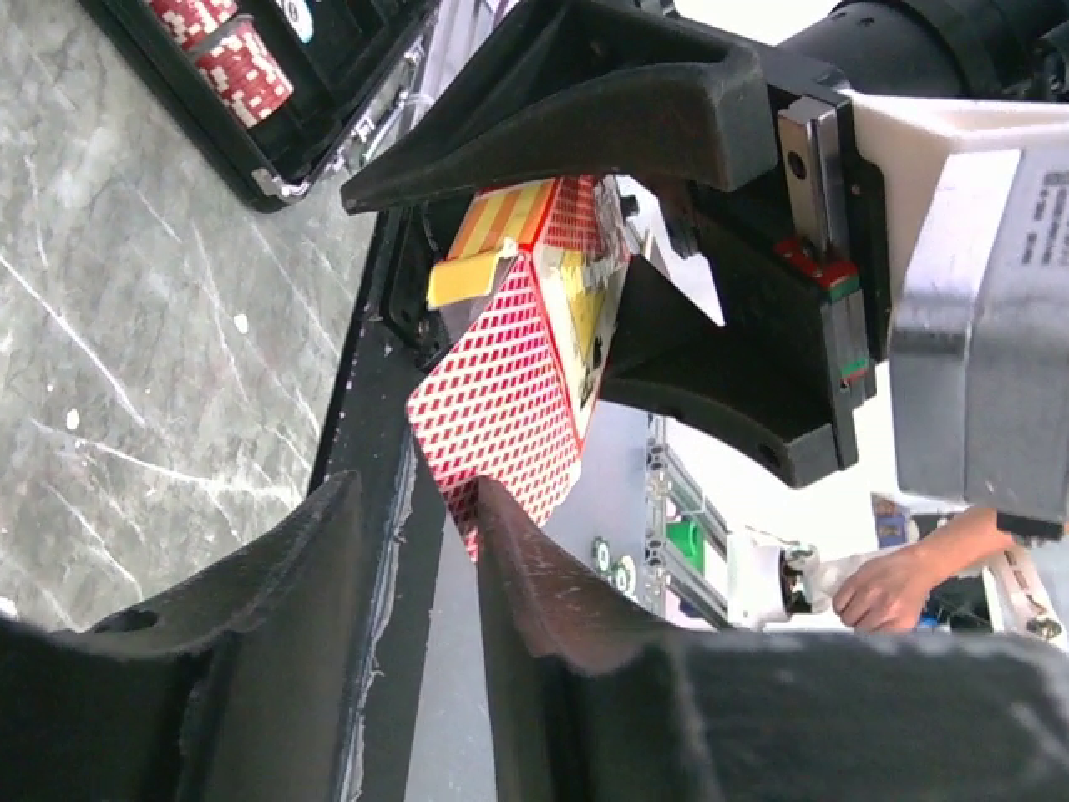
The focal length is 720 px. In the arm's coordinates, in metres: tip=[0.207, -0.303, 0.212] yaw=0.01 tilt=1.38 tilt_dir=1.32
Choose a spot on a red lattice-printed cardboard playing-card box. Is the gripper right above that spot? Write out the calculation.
Red lattice-printed cardboard playing-card box: pixel (500, 405)
Where the gripper would land: (418, 490)
Offset right in the image ~ 0.003 m
Offset up in the image ~ 0.016 m
Image right, in the arm's axes = (cos(yaw), sin(yaw)) = (cos(0.01), sin(0.01)) = (1.000, 0.010)
Image up, in the arm's axes = (-sin(yaw), cos(yaw)) = (-0.010, 1.000)
Move = offset right * image right + offset up * image up = 0.003 * (1.000, 0.010) + 0.016 * (-0.010, 1.000) = (0.003, 0.016) m
Target = tip + move = (0.207, -0.303) + (0.003, 0.016) = (0.210, -0.287) m
Length of the move = sqrt(0.003**2 + 0.016**2) = 0.016 m
Lined up (within 0.02 m)? 0.016 < 0.02, so yes
